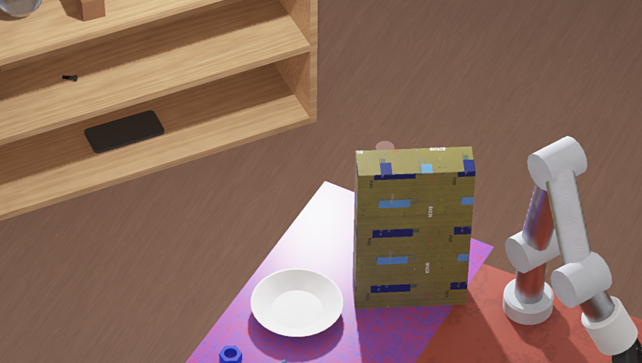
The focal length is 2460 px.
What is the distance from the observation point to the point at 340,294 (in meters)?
3.98

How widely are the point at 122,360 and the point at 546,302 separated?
3.529ft

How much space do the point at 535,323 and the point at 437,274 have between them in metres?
0.18

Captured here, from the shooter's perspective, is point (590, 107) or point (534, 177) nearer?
point (534, 177)

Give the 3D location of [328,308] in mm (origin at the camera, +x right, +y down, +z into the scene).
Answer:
(12, 205, 3976)

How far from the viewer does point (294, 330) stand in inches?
155.15

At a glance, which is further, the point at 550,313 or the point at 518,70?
the point at 518,70

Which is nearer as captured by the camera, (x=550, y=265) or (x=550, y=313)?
(x=550, y=313)

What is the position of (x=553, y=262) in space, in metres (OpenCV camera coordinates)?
(0.463, 0.161, 4.904)

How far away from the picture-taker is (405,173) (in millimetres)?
3774

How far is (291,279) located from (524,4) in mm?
1627

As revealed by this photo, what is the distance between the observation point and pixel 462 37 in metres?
5.38

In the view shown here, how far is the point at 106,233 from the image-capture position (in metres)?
4.95

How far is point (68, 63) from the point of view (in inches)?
196.11

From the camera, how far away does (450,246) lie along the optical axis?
3894 mm

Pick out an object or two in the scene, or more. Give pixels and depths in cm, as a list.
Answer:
- box (412, 227): 385.8 cm
- plate (297, 302): 399.1 cm

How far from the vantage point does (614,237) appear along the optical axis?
495.3cm

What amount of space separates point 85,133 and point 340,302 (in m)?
1.30
